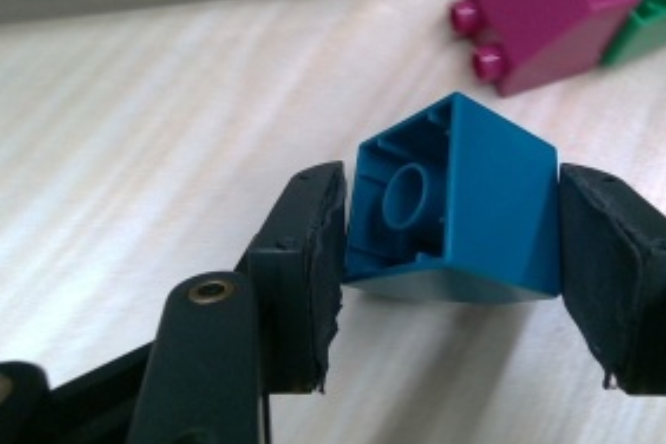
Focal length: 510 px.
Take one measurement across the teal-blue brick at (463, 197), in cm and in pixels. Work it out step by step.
Real size ≈ 4.0 cm
Edge pixels: (353, 193), (559, 201)
Size in pixels = √((559 - 353)² + (201 - 193)²) = 206 px
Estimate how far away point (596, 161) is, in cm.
13.7
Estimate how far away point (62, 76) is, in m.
0.138
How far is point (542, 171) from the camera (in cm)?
9.9
